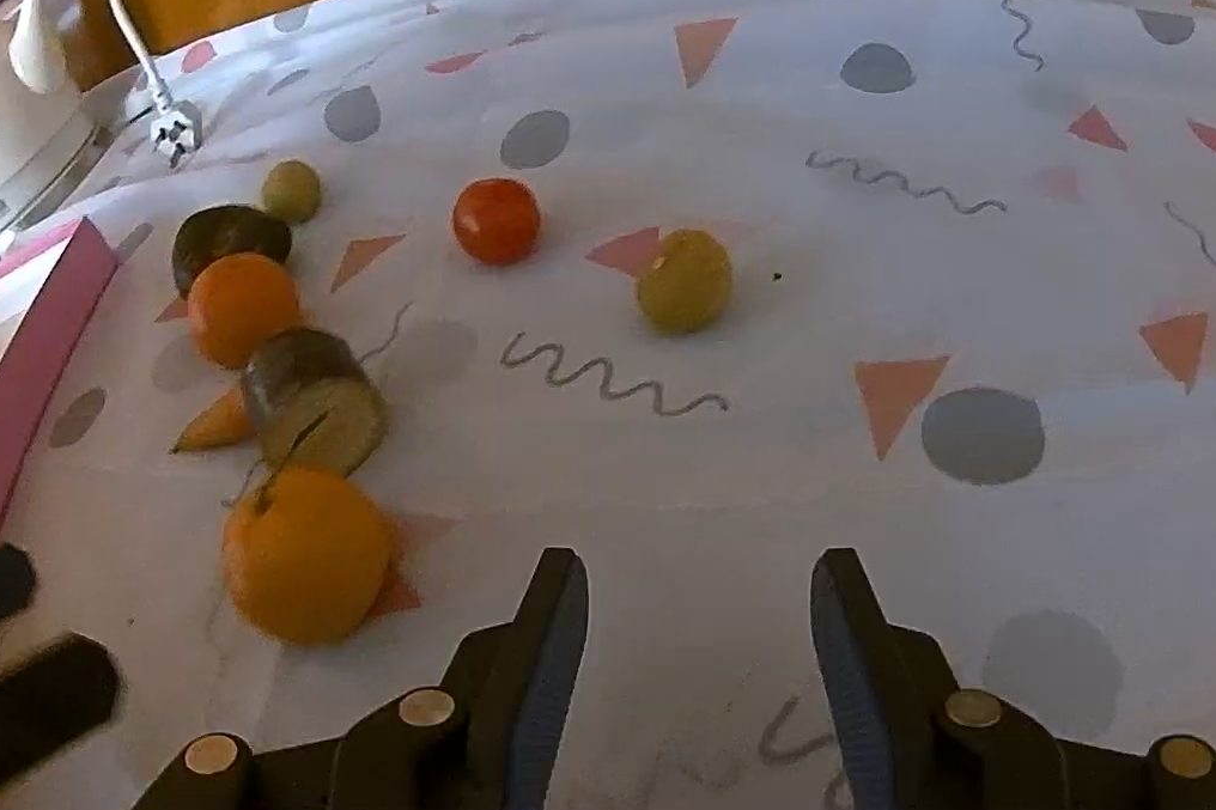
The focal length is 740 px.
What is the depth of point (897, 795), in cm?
6.9
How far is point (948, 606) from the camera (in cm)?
14.2
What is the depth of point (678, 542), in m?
0.161
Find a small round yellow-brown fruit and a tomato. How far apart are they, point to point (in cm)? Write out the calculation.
Small round yellow-brown fruit: at (684, 288), depth ≈ 19.5 cm
Tomato: at (497, 219), depth ≈ 22.3 cm
Difference across the image ≈ 6.5 cm
Depth difference = 22.3 − 19.5 = 2.8 cm
Total distance = √(difference across the image² + depth difference²) = √(6.5² + 2.8²) = 7.1 cm
